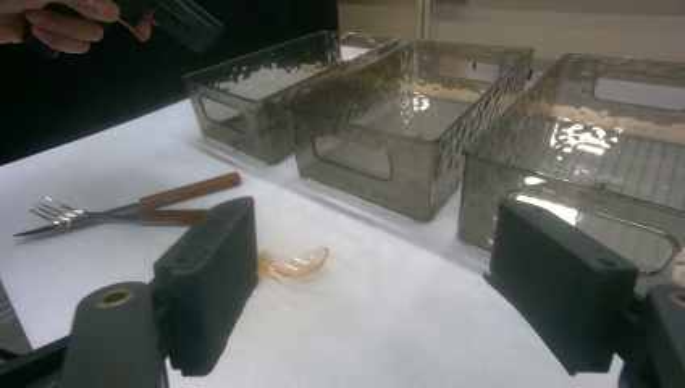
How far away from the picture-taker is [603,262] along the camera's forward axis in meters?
0.068

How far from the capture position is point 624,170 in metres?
0.329

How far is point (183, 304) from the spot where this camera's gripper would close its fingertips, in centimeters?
6.3

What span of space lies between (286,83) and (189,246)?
521 millimetres

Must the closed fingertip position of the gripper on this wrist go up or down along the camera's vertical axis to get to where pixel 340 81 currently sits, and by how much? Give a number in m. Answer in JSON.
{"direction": "up", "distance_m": 0.129}

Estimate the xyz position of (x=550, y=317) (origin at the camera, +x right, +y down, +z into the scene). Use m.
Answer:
(0.047, 0.028, 0.080)

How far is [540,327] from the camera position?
0.083 meters

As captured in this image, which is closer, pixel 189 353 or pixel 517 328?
pixel 189 353

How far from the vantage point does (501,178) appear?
0.730 feet

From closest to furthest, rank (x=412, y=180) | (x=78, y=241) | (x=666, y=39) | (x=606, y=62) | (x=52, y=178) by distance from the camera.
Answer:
(x=412, y=180), (x=78, y=241), (x=606, y=62), (x=52, y=178), (x=666, y=39)

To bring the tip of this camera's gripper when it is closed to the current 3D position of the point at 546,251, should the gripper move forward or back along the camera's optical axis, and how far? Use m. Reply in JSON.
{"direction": "back", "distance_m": 0.032}

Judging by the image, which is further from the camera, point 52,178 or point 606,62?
point 52,178

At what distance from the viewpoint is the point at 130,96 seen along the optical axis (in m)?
1.047

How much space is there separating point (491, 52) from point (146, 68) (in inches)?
39.95

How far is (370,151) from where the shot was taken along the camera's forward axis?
0.389 metres

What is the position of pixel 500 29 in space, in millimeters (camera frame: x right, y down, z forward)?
(658, -684, 1454)

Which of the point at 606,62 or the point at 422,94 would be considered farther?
the point at 422,94

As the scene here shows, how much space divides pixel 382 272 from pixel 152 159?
32.6 cm

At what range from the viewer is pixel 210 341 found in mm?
68

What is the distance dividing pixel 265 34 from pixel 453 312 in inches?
55.62

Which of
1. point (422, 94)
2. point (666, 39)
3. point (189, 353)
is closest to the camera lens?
point (189, 353)

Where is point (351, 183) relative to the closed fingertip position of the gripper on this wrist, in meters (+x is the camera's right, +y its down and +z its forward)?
(0.000, -0.016, 0.209)

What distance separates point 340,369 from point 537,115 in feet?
1.018

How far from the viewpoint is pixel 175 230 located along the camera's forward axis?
31.4cm

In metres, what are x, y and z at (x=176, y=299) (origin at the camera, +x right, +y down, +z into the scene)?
(-0.030, 0.019, 0.064)

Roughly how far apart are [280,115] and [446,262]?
8.75 inches

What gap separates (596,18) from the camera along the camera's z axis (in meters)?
1.217
